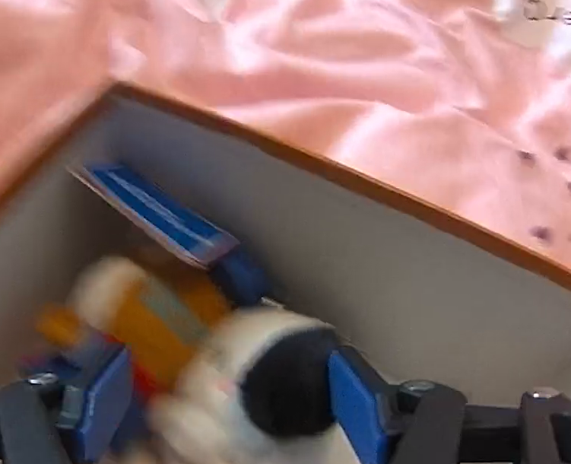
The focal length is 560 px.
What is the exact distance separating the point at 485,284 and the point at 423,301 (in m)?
0.028

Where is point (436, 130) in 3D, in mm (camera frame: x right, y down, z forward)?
(85, -56, 307)

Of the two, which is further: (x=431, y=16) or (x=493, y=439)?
(x=431, y=16)

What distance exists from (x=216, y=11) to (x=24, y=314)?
268mm

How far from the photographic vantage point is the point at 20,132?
28.1cm

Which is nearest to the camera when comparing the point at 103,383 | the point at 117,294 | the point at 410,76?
the point at 103,383

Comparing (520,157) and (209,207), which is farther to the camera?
(520,157)

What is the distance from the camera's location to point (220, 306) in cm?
21.7

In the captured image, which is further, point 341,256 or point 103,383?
point 341,256

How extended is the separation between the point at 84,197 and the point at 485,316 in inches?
6.42

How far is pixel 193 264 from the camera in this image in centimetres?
21.2

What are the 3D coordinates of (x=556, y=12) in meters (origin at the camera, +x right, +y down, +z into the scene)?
(0.244, -0.191, 0.439)

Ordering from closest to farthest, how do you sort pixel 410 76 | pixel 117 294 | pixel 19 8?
pixel 117 294 → pixel 19 8 → pixel 410 76

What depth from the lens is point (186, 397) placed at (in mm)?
194

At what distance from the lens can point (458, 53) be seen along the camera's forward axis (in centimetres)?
38.9

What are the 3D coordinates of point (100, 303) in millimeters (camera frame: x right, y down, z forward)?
(-66, 26, 197)

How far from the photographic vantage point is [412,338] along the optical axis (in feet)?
0.776

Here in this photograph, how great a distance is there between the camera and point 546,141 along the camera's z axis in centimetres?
36.1

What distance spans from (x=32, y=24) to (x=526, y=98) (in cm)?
34.3

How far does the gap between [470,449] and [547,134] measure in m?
0.333

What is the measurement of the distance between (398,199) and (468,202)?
0.361ft

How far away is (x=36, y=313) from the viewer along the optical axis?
0.699 feet

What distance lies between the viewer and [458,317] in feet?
0.711
